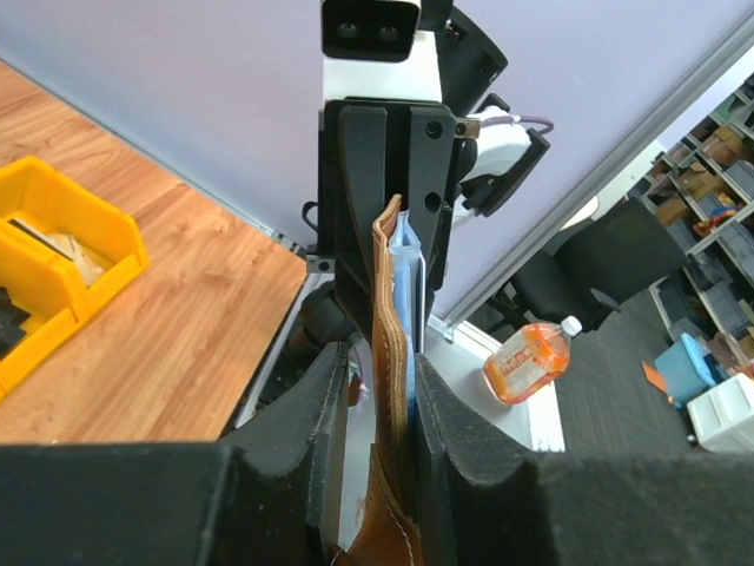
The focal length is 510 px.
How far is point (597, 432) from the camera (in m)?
2.827
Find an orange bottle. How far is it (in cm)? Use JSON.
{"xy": [529, 360], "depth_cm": 89.8}
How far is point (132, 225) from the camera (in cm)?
62.8
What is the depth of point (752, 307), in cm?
427.9
